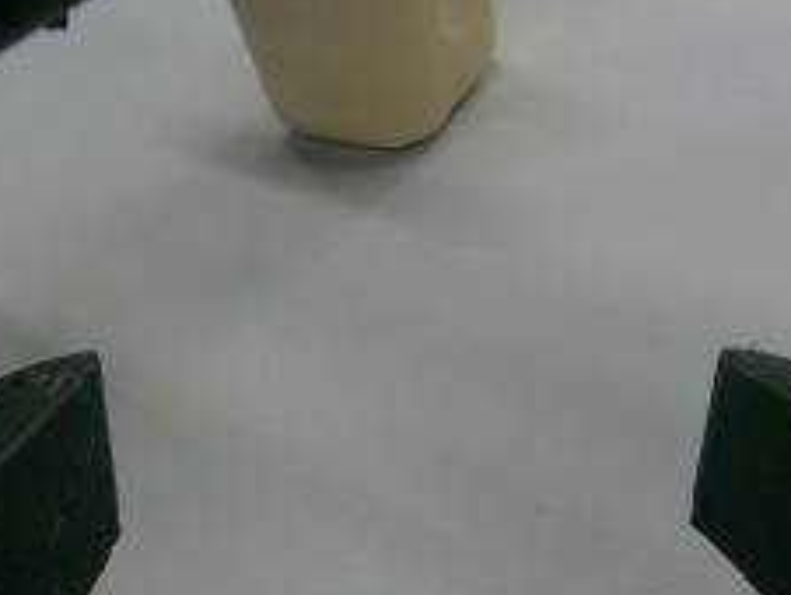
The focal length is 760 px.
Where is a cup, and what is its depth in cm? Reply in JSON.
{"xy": [365, 57], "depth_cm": 27.7}
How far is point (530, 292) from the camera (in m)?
0.26
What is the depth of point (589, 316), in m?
0.25
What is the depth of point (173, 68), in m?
0.41
